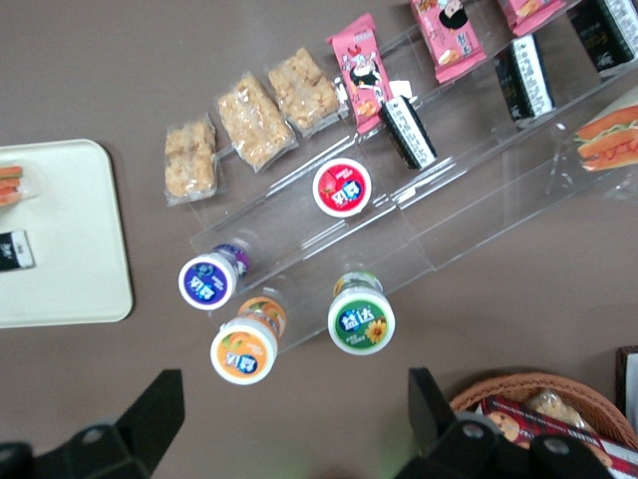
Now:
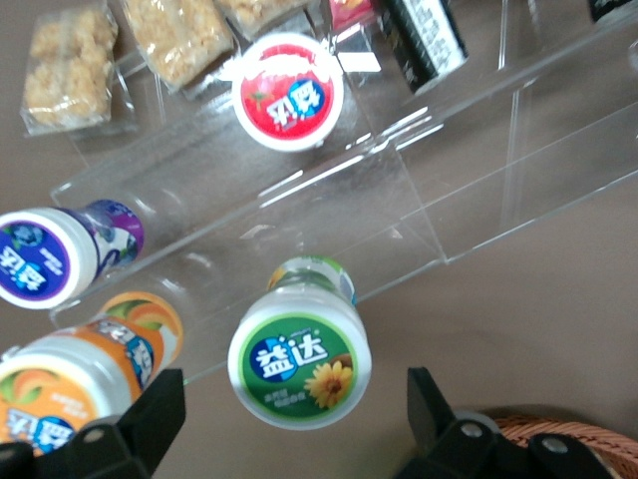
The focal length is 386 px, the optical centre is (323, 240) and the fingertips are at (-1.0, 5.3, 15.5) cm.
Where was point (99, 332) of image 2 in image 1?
[257, 316]
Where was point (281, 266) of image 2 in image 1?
[341, 278]
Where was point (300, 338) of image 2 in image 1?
[361, 310]
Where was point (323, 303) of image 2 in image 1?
[370, 294]
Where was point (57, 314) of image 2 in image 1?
[212, 313]
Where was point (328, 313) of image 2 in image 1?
[373, 298]
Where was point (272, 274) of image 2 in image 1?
[336, 283]
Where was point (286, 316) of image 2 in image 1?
[354, 300]
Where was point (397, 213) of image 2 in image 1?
[402, 243]
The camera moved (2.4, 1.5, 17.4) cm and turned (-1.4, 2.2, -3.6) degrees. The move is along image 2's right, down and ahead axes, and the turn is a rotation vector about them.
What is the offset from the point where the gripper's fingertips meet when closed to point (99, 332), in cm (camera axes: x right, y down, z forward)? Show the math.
Same point in image 1: (257, 316)
Lens distortion: small
With the camera's turn undone = (257, 316) rotated by (1.4, -2.2, 3.6) degrees = (238, 302)
Shift in x = 238 - 99 = 139 px
Pixels from centre = 238 - 323 = -85 px
Depth = (focal length * move right - pixels from centre * move ahead) / shift = (386 * 2.4 - (-85) * 17.4) / 139 = (926.4 - (-1479)) / 139 = 2405.4 / 139 = 17.3 cm
Right of the camera ~ -10.2 cm
Down from the camera ~ 4.2 cm
From the fingertips = (right, down, depth) - fingertips = (-10.2, 4.2, 17.3) - (-1.0, 5.3, 15.5) = (-9.2, -1.1, 1.8) cm
Between the fingers? no
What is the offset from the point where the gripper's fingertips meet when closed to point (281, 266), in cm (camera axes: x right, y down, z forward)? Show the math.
Same point in image 1: (341, 278)
Lens distortion: small
With the camera's turn undone = (341, 278) rotated by (1.4, -2.2, 3.6) degrees = (324, 269)
Shift in x = 324 - 281 = 43 px
Pixels from centre = 324 - 323 = 1 px
Depth = (focal length * move right - pixels from centre * move ahead) / shift = (386 * 2.4 - 1 * 17.4) / 43 = (926.4 - 17.4) / 43 = 909 / 43 = 21.1 cm
Right of the camera = (x - centre x) * depth / focal length = (281 - 323) * 21.1 / 386 = -2.3 cm
Down from the camera = (y - centre y) * depth / focal length = (266 - 240) * 21.1 / 386 = 1.4 cm
From the fingertips = (right, down, depth) - fingertips = (-2.3, 1.4, 21.1) - (-1.0, 5.3, 15.5) = (-1.3, -3.9, 5.6) cm
Between the fingers? no
